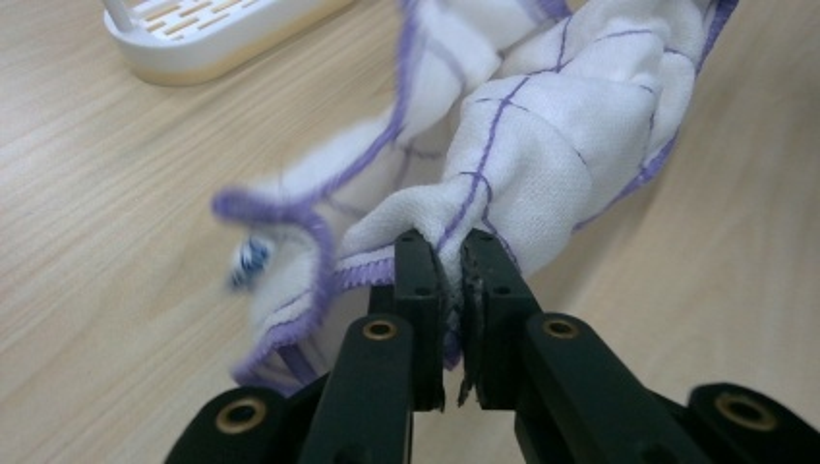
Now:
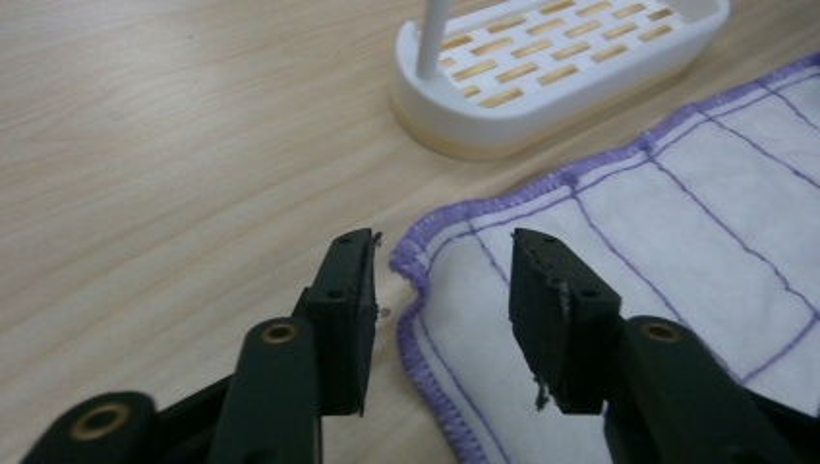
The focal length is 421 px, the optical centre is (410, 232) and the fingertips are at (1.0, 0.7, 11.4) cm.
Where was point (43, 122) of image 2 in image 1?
out of view
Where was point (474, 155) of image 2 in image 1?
[184, 80]
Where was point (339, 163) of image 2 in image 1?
[85, 106]
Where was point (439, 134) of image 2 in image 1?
[153, 69]
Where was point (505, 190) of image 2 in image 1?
[214, 99]
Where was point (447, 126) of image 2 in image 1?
[153, 61]
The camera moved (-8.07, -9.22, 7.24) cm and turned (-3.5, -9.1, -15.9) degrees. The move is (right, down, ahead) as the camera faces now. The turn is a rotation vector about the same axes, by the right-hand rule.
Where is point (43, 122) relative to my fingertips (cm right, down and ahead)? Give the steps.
In image 1: out of view, so can't triangulate
Depth by eye ≈ 16.0 cm
Right of the camera ≈ -14.1 cm
Down from the camera ≈ -4.2 cm
From the fingertips = (right, down, depth) - fingertips = (-14.1, -4.2, 16.0) - (1.0, 0.7, 11.4) = (-15.1, -4.9, 4.6) cm
Between the fingers? no
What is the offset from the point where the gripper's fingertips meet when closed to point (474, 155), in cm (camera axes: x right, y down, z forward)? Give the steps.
In image 1: (184, 80)
Lens distortion: small
With the camera's turn undone = (184, 80) rotated by (3.5, 9.1, 15.9) degrees = (309, 15)
Disparity in x = 309 - 474 = -165 px
Pixels from centre = 309 - 410 = -101 px
Depth = (focal length * move right - pixels from centre * move ahead) / disparity = (421 * (-8.07) - (-101) * 7.24) / (-165) = (-3397.47 - (-731.24)) / (-165) = -2666.23 / (-165) = 16.2 cm
Right of the camera = (x - centre x) * depth / focal length = (474 - 410) * 16.2 / 421 = 2.5 cm
Down from the camera = (y - centre y) * depth / focal length = (155 - 232) * 16.2 / 421 = -3.0 cm
From the fingertips = (right, down, depth) - fingertips = (2.5, -3.0, 16.2) - (1.0, 0.7, 11.4) = (1.5, -3.7, 4.8) cm
Between the fingers? no
